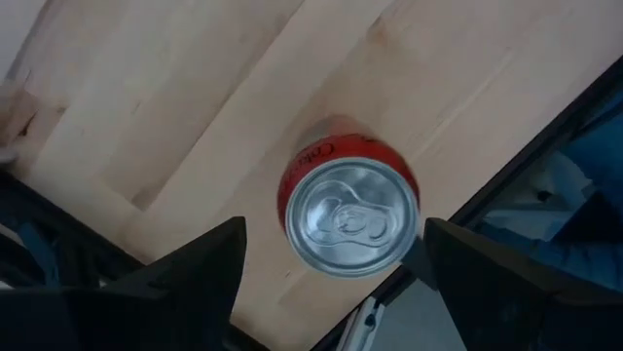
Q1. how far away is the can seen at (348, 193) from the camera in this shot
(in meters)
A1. Approx. 0.134 meters.

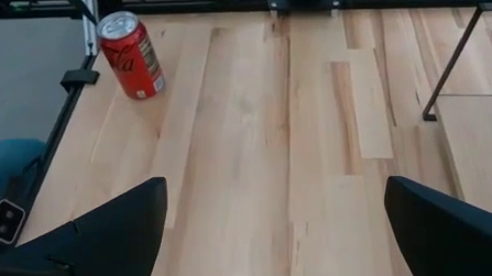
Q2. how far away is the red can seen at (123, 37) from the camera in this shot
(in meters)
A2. Approx. 0.460 meters.

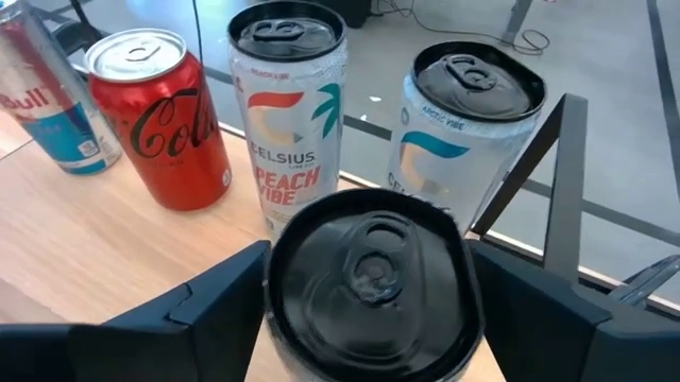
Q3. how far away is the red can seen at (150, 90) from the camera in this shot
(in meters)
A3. Approx. 0.190 meters.

